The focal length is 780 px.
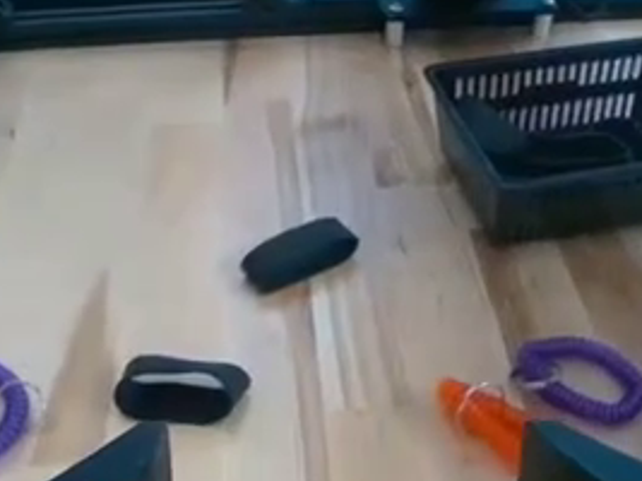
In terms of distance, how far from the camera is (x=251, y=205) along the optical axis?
441 millimetres

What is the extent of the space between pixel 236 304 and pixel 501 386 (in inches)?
5.19

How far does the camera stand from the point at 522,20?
0.580 metres

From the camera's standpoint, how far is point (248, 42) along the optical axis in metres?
0.579

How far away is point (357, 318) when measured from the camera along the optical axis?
379 millimetres

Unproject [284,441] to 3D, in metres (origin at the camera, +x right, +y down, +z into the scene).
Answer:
(-0.016, 0.085, 0.326)

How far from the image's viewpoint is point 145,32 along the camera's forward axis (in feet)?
1.888

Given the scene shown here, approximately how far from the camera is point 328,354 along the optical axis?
362 mm

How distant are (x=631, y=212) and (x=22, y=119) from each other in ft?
1.217

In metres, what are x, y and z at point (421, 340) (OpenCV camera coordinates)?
(0.047, 0.048, 0.369)

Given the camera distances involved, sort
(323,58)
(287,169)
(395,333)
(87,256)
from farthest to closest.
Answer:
1. (323,58)
2. (287,169)
3. (87,256)
4. (395,333)

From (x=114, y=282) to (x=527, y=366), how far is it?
0.677ft

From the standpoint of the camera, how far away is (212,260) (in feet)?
1.342

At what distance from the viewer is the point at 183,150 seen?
480 millimetres

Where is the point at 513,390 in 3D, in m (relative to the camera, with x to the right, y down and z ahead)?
(0.085, 0.067, 0.347)

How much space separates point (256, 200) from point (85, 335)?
0.127 m

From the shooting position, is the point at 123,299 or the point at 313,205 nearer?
the point at 123,299

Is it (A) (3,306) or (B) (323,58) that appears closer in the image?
(A) (3,306)

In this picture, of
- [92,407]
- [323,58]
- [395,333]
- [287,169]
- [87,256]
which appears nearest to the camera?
[92,407]

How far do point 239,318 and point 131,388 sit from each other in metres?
0.069

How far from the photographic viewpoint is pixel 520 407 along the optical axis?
34.0 centimetres

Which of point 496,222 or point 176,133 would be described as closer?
point 496,222

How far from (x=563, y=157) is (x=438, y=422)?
0.179 metres
